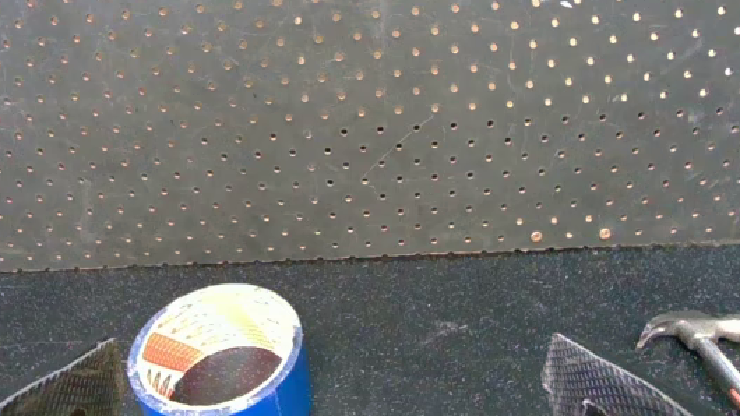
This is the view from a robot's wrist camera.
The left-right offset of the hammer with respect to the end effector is 214 millimetres to the right.
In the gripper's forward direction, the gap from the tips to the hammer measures 133 millimetres.
